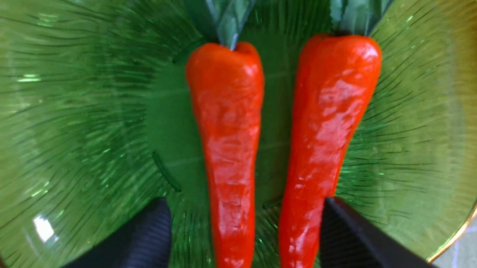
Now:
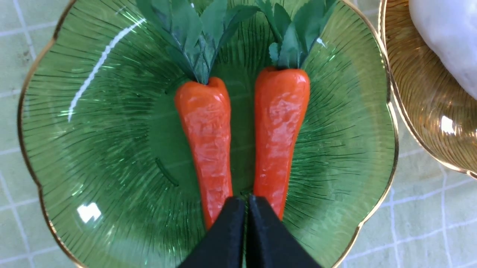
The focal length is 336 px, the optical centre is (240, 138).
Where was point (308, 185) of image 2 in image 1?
[353, 201]
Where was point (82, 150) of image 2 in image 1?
[51, 132]
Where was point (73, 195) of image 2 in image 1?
[33, 195]
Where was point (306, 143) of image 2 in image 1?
[355, 146]
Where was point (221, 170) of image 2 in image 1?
[242, 176]
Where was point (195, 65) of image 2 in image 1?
[220, 20]
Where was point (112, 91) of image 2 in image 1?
[100, 53]
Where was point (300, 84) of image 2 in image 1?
[369, 59]
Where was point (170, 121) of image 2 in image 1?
[176, 103]
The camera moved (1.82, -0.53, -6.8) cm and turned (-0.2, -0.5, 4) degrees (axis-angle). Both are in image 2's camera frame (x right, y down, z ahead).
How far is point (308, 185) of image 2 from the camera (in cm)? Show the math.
Match in image 1: (353, 201)
Lens distortion: small
Corrected for the turn = (353, 201) rotated by (0.2, 0.5, -4) degrees = (360, 192)
Disparity in x = 360 - 308 = 52 px
Pixels from centre = 360 - 240 = 120 px
Depth = (focal length * move right - pixels from centre * move ahead) / disparity = (336 * 1.82 - 120 * (-6.8)) / 52 = (611.52 - (-816)) / 52 = 1427.52 / 52 = 27.5 cm
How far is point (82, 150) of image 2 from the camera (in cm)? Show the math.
Match in image 1: (51, 132)
Lens distortion: small
Corrected for the turn = (51, 132) rotated by (0.2, 0.5, -4) degrees = (55, 144)
Disparity in x = 55 - 82 = -27 px
Pixels from centre = 55 - 240 = -185 px
Depth = (focal length * move right - pixels from centre * move ahead) / disparity = (336 * 1.82 - (-185) * (-6.8)) / (-27) = (611.52 - 1258) / (-27) = -646.48 / (-27) = 23.9 cm
